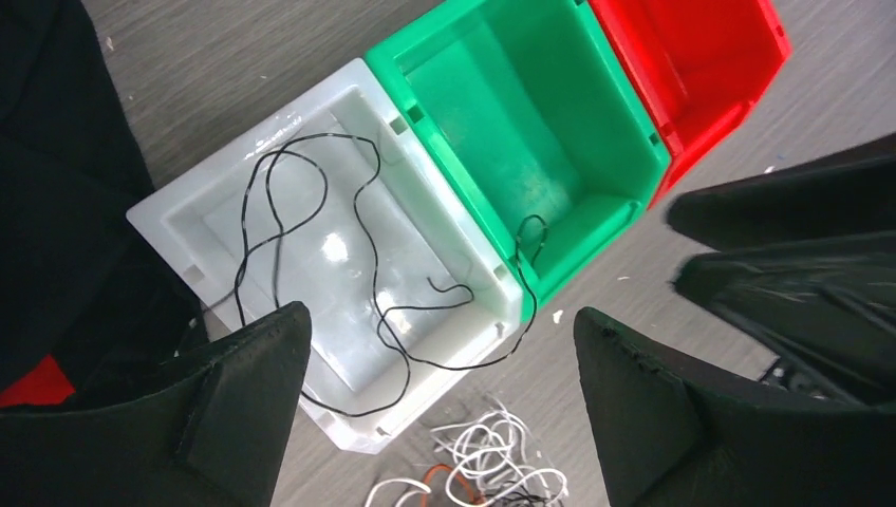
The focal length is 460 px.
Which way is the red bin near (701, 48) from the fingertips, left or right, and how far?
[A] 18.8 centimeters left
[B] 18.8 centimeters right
B
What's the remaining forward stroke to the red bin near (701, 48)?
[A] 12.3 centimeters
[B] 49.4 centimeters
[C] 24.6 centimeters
C
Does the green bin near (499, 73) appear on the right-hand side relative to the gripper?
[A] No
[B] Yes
B
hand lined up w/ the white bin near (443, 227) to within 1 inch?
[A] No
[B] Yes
A
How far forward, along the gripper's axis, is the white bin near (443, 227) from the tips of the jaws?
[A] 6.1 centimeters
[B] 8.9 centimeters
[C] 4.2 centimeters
B
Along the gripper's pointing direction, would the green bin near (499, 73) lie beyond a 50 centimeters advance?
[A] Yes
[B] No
B
